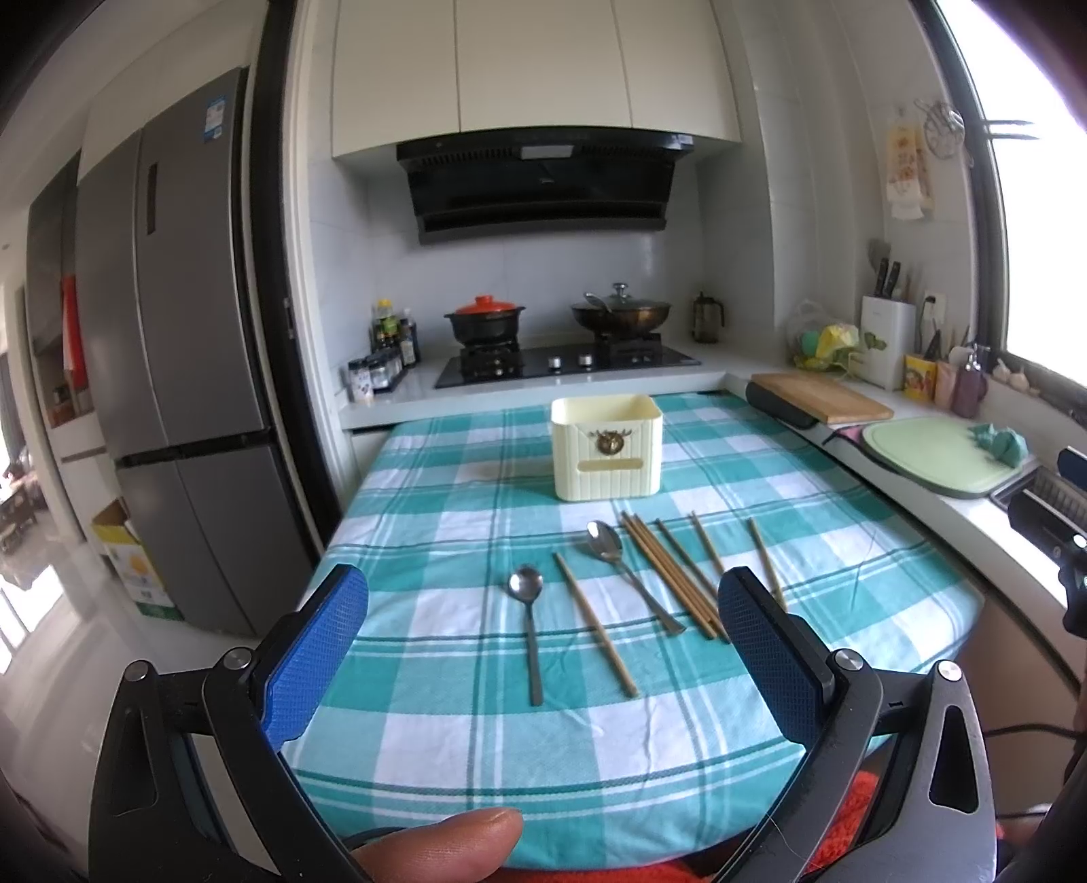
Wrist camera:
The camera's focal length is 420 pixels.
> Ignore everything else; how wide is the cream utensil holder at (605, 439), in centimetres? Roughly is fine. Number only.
16
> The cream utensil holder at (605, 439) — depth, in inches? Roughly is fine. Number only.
23
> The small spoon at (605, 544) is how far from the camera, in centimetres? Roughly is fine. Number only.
50
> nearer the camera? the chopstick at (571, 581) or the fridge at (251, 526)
chopstick
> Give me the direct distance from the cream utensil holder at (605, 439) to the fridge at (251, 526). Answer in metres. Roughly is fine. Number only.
1.06
